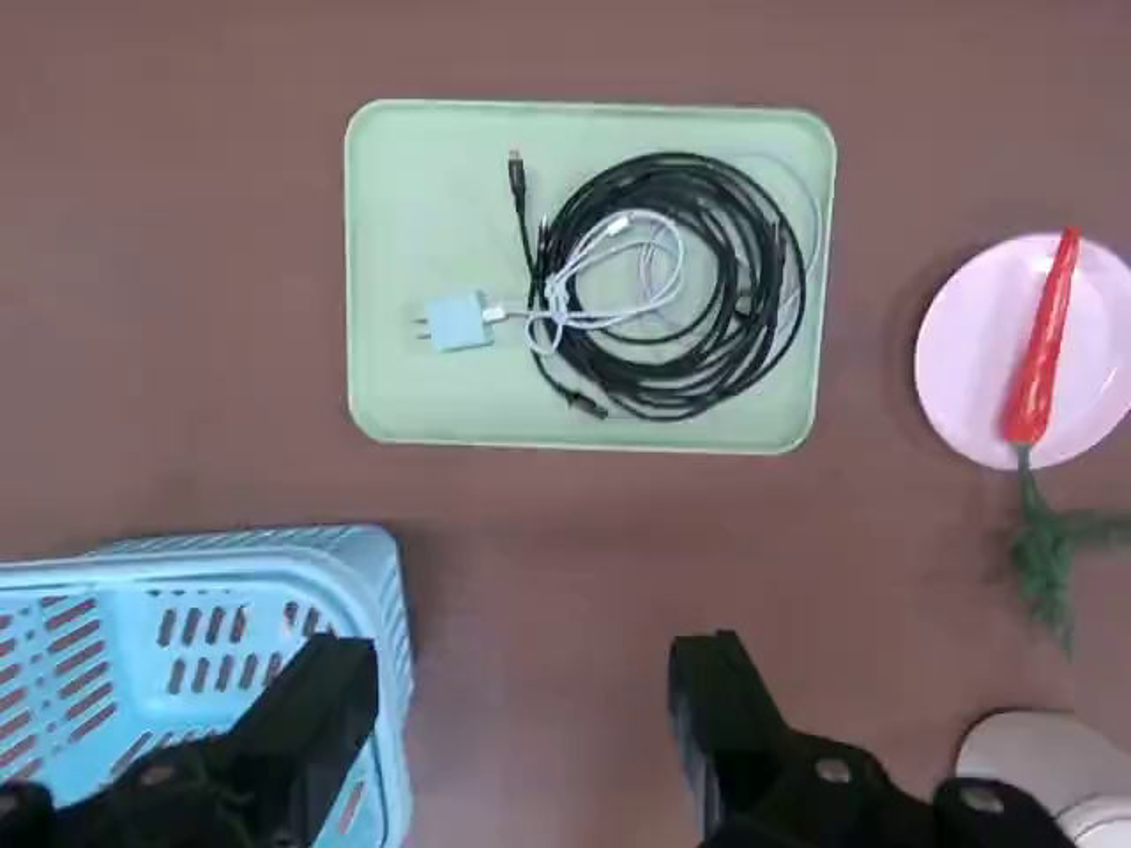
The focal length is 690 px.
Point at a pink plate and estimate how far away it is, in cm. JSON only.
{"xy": [964, 378], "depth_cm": 55.0}
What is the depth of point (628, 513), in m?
0.577
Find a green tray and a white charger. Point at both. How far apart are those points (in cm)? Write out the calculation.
Green tray: at (409, 196), depth ≈ 53.8 cm
White charger: at (456, 322), depth ≈ 55.0 cm
Offset across the image ≈ 10.4 cm
Depth offset = 55.0 - 53.8 = 1.2 cm
Straight-line distance = √(offset across the image² + depth offset²) = √(10.4² + 1.2²) = 10.5 cm
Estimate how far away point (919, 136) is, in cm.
52.5
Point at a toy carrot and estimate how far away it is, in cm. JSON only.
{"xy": [1043, 338], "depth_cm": 52.8}
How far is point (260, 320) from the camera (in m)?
0.555
